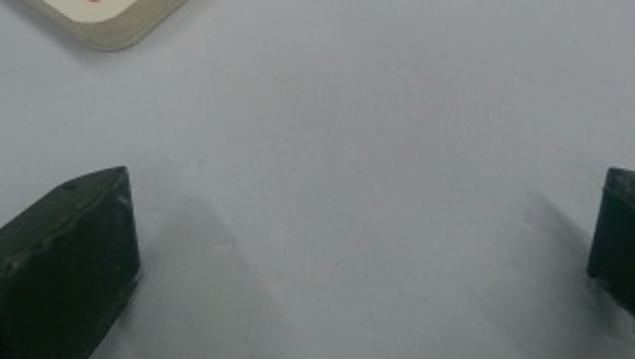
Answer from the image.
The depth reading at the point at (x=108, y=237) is 77 millimeters.
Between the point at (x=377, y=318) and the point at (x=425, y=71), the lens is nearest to the point at (x=377, y=318).
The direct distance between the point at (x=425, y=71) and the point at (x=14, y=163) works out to 100 millimeters.
